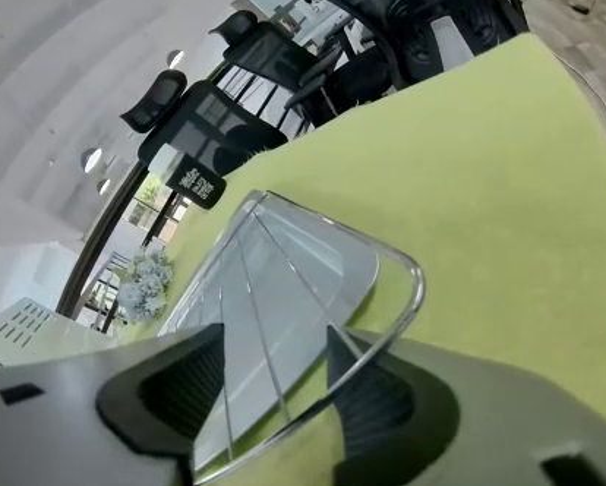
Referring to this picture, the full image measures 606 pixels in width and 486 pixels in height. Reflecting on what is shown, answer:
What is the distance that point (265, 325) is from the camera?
17.1 centimetres

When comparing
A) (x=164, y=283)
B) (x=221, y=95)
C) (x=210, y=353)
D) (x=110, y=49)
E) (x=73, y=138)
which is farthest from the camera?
(x=73, y=138)

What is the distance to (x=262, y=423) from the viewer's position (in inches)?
5.10

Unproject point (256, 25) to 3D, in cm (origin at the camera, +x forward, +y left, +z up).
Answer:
(92.7, 23.4, 127.4)

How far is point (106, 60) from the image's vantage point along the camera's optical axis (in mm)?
2368

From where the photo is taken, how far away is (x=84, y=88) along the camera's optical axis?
2307 mm

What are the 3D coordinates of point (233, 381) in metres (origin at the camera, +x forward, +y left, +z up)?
(0.161, 0.053, -0.114)

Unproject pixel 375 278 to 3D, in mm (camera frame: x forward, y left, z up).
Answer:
(130, -43, -21)

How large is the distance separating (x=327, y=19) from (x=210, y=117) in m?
1.190

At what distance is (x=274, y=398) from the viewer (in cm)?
13.0

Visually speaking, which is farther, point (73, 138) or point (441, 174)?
point (73, 138)

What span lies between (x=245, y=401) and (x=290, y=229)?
15.1cm

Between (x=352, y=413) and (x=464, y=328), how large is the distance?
0.064 metres

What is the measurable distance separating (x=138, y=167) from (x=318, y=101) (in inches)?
37.31

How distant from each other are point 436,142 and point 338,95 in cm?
99.9

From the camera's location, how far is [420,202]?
0.442ft

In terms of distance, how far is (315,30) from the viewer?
3.945 feet

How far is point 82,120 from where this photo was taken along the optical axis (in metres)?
2.699

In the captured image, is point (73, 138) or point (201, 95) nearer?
point (201, 95)

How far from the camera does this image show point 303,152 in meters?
0.278

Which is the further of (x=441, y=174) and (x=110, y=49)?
(x=110, y=49)

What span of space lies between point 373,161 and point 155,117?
38.64 inches

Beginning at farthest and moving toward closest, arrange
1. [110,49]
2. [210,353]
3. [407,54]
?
[110,49], [407,54], [210,353]
